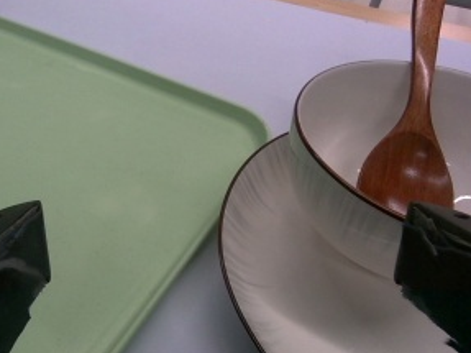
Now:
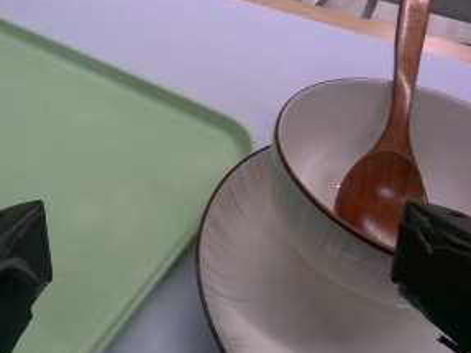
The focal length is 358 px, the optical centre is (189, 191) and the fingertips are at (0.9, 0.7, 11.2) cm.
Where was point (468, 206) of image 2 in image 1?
out of view
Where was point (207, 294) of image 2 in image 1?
[232, 280]
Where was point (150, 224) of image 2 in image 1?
[169, 214]
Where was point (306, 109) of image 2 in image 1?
[324, 92]
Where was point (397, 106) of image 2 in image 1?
[417, 87]
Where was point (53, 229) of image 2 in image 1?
[70, 223]
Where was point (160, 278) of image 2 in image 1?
[182, 266]
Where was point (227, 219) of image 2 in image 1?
[246, 206]
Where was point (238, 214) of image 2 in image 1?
[257, 201]
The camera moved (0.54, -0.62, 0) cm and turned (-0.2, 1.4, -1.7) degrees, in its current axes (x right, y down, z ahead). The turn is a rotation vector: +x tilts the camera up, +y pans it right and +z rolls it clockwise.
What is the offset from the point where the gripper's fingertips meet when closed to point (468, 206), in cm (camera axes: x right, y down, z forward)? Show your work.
Same point in image 1: out of view, so can't triangulate
Depth by eye ≈ 17.0 cm
Right of the camera ≈ 13.4 cm
Down from the camera ≈ 0.7 cm
From the fingertips = (right, down, depth) - fingertips = (13.4, 0.7, 17.0) - (0.9, 0.7, 11.2) = (12.5, 0.0, 5.8) cm
Would the fingertips close on that exact spot? no
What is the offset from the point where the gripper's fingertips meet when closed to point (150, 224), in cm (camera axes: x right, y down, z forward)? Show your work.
Same point in image 1: (169, 214)
Lens distortion: small, but there's too little parallax to triangulate reliably
Depth by eye ≈ 20.3 cm
Right of the camera = (x - centre x) * depth / focal length = (150 - 189) * 20.3 / 358 = -2.2 cm
Down from the camera = (y - centre y) * depth / focal length = (224 - 191) * 20.3 / 358 = 1.9 cm
From the fingertips = (right, down, depth) - fingertips = (-2.2, 1.9, 20.3) - (0.9, 0.7, 11.2) = (-3.1, 1.2, 9.1) cm
Would the fingertips close on that exact spot? no
